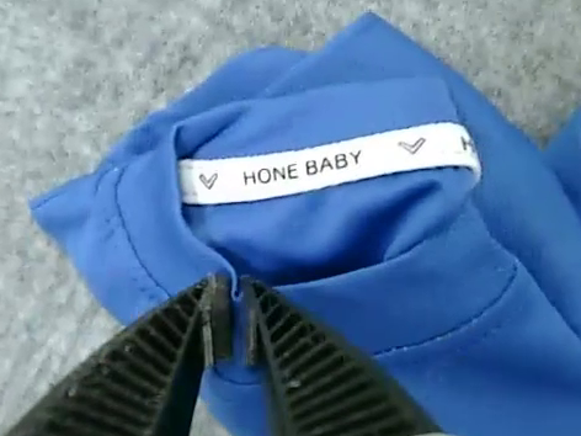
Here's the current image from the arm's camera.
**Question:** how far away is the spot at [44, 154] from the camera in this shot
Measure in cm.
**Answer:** 14.8

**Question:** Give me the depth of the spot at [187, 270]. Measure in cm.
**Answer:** 13.5

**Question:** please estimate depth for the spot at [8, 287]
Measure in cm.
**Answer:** 15.0

